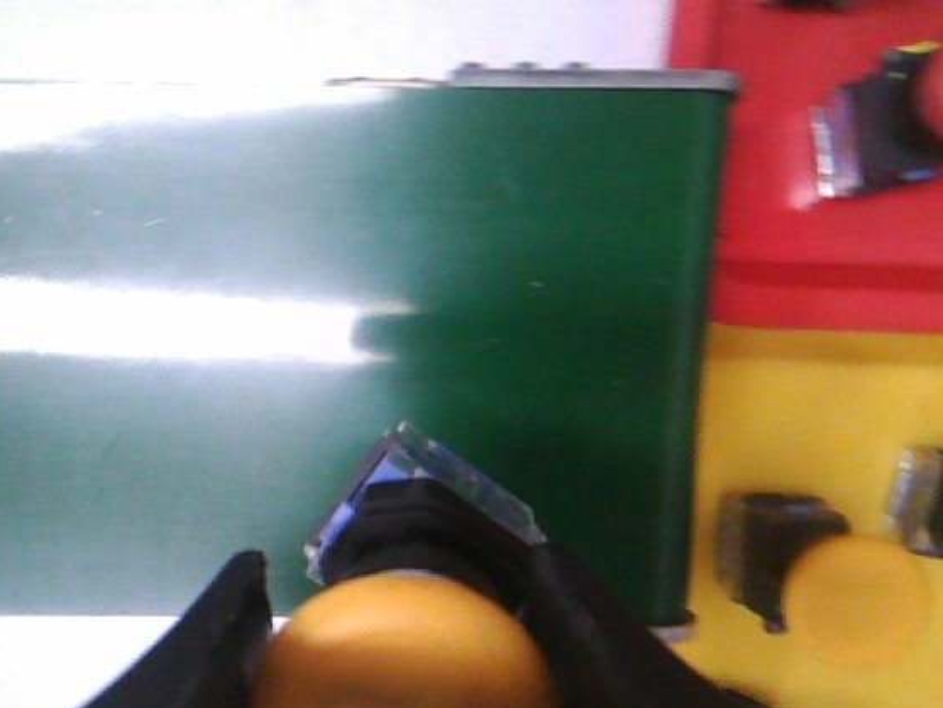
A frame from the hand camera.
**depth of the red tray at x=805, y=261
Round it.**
30 cm, roughly.

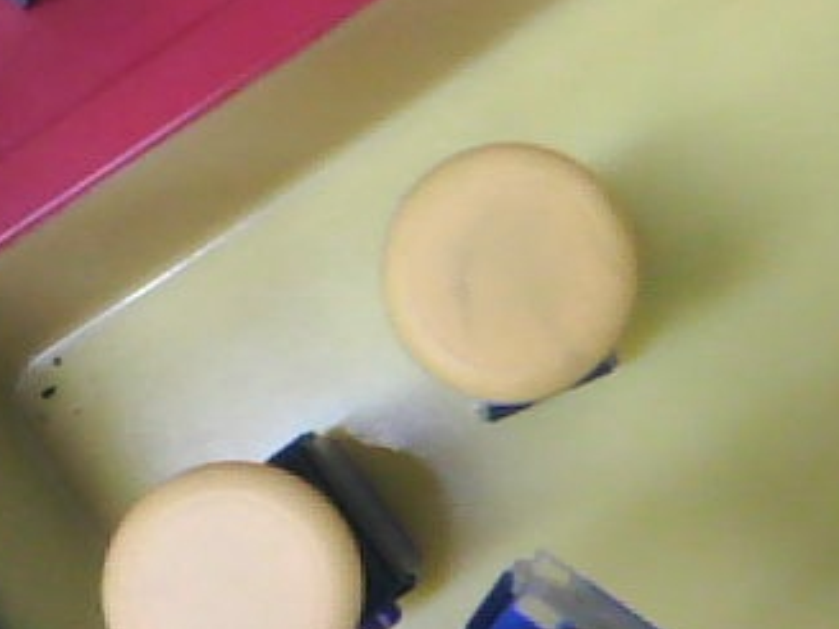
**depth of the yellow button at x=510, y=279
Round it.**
19 cm, roughly.

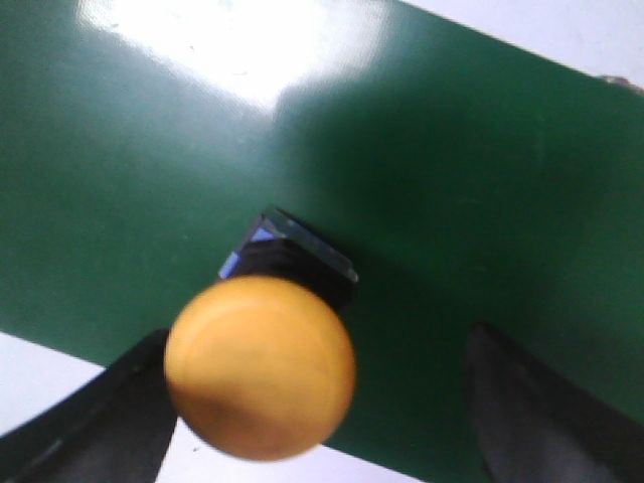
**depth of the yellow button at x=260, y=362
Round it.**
9 cm, roughly.

